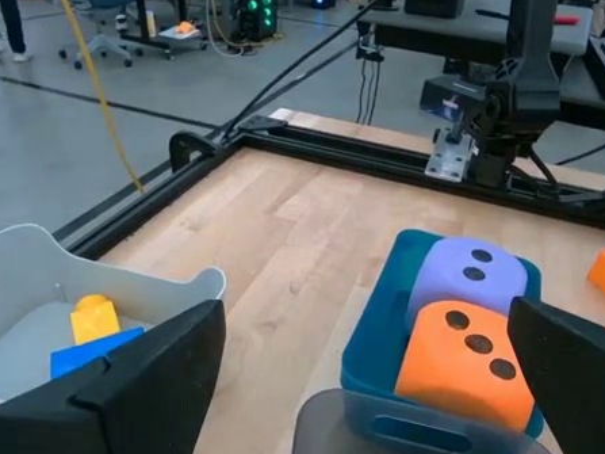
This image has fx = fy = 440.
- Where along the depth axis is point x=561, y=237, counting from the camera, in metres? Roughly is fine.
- 0.52 metres
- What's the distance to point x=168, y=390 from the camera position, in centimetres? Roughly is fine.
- 8 centimetres
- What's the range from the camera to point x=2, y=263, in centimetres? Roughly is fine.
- 35 centimetres
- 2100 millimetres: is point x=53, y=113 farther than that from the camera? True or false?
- true
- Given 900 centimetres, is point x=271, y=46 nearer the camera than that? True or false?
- true
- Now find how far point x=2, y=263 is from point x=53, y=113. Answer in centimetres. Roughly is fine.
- 318 centimetres
